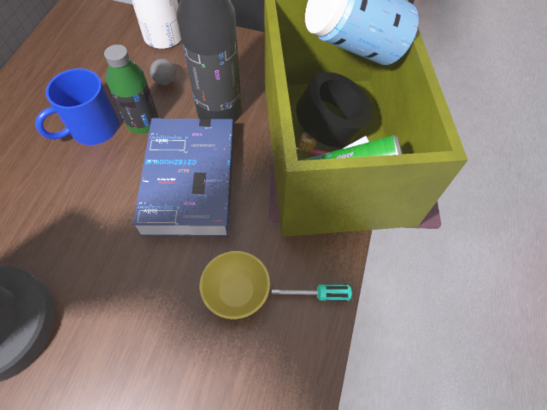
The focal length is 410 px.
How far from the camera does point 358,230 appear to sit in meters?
0.597

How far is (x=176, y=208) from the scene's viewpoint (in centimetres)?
57.0

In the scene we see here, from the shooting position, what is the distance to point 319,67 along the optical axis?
699 mm

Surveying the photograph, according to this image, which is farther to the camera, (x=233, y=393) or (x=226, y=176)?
(x=226, y=176)

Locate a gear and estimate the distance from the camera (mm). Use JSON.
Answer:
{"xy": [307, 143], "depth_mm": 631}

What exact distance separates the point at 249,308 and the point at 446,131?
0.319m

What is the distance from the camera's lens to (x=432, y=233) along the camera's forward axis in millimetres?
1461

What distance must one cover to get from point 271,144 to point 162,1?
300mm

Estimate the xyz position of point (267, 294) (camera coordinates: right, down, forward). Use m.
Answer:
(-0.008, 0.112, 0.521)

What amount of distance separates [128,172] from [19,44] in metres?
0.368

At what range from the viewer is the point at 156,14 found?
700 mm

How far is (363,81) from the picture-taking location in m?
0.735

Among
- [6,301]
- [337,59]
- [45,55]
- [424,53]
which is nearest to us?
[6,301]

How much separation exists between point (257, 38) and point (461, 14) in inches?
66.19

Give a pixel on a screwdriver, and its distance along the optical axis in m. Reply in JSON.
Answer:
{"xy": [322, 292], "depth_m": 0.534}

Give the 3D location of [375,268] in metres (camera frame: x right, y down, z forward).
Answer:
(0.344, 0.214, 1.395)

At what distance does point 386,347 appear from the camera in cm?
127.5

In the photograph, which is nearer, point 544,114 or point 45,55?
point 45,55

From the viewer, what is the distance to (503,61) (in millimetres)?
1877

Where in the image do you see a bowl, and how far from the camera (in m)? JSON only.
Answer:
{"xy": [234, 284], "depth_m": 0.554}
